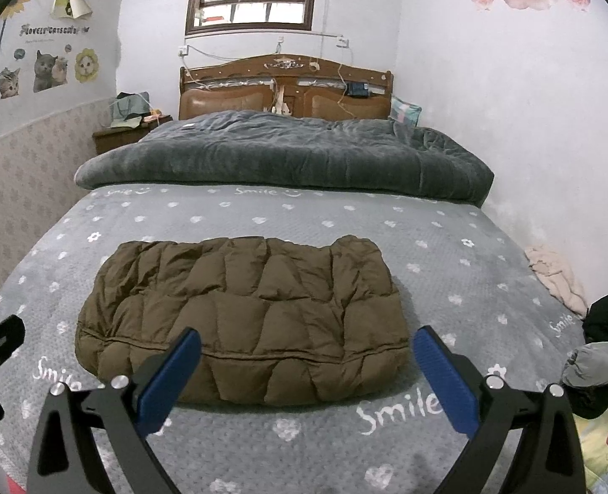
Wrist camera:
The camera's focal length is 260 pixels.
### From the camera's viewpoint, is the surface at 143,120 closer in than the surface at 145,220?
no

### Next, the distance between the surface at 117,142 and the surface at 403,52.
Looks like 95.8 in.

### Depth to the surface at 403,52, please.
The depth is 62.7 in.

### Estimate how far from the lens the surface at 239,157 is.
The surface at 239,157 sits about 35.5 in away.

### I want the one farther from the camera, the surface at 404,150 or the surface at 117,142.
That would be the surface at 117,142.

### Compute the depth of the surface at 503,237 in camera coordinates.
Maybe 32.1 in.

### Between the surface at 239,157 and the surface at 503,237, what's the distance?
Best guess: 42.6 in.

